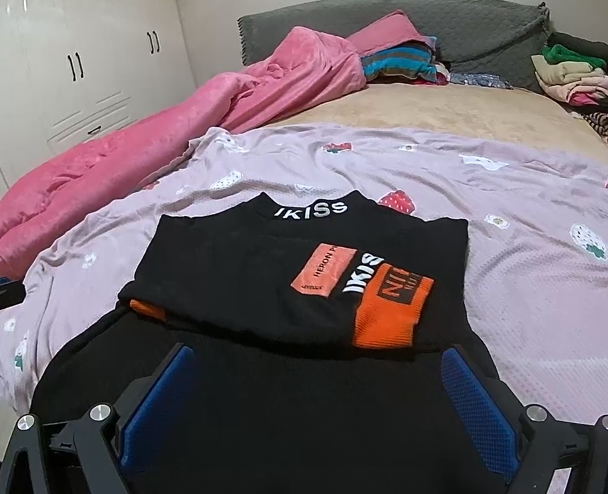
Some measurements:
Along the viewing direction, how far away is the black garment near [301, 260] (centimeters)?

31.3

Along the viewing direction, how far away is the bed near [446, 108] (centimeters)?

90.5

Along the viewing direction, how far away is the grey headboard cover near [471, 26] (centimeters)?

129.4

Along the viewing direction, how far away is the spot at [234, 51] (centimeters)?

221.6

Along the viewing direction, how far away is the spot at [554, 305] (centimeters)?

21.8

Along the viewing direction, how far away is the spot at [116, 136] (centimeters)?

86.3

